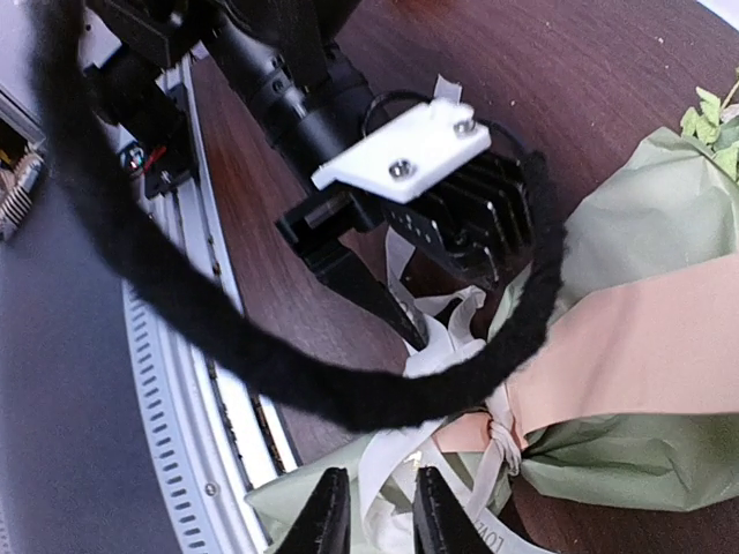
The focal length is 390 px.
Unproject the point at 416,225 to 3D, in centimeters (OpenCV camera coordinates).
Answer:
(1.2, -1.4, 11.3)

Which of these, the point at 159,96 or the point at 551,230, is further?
the point at 159,96

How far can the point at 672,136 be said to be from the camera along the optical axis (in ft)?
0.70

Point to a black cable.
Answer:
(231,346)

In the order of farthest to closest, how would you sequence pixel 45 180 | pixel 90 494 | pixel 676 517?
pixel 45 180, pixel 90 494, pixel 676 517

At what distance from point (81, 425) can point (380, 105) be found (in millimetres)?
394

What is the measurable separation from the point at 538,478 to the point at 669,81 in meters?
0.39

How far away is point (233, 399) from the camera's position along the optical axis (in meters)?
0.27

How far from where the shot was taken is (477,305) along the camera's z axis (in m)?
0.25

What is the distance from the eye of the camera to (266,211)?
1.100ft

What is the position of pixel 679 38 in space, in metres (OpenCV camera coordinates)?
(0.364, -0.282, 0.309)

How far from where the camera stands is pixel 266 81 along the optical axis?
16.1 cm

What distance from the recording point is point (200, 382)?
28.4cm

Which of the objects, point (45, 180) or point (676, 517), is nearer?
point (676, 517)

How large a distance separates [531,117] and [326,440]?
30.9 centimetres

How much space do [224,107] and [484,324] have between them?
0.38 metres

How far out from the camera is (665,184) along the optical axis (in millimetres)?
202

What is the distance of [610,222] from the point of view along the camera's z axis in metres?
0.20
